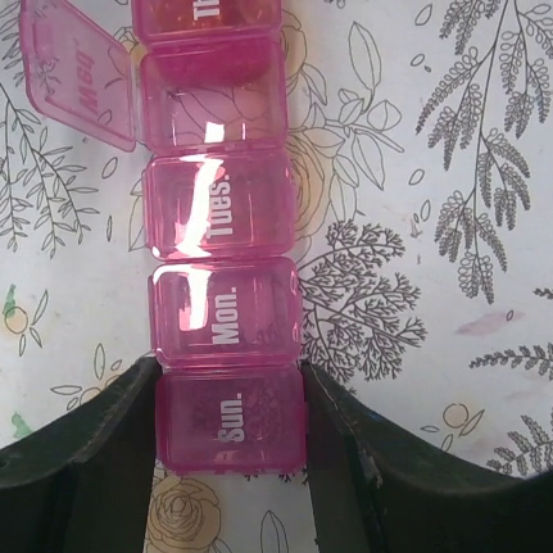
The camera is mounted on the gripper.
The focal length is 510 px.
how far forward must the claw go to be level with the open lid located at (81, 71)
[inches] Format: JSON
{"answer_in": 1.7}
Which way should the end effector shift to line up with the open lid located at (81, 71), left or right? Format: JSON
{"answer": "left"}
